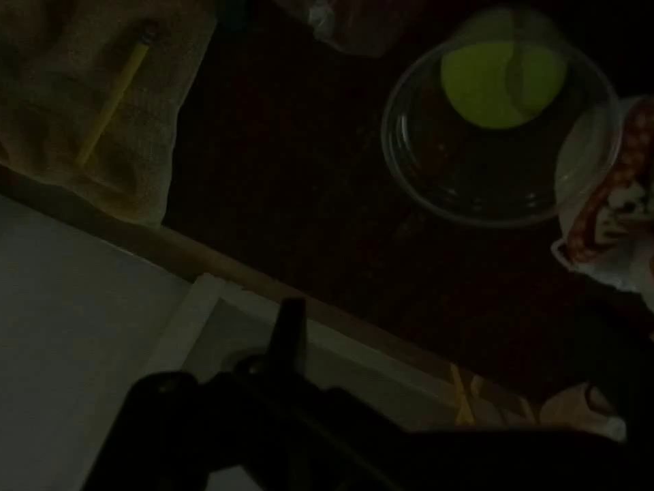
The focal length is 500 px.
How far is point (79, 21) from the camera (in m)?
0.332
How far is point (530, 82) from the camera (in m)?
0.299
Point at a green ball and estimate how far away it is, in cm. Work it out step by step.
Position in the image: (499, 89)
Opposite edges: (441, 84), (563, 84)
Span in pixels = 563 - 441 = 122 px
Physical span ≈ 7.1 cm
Distance from the camera = focal length · physical span / span in pixels = 500 · 7.1 / 122 = 29.1 cm
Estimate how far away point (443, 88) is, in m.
0.318
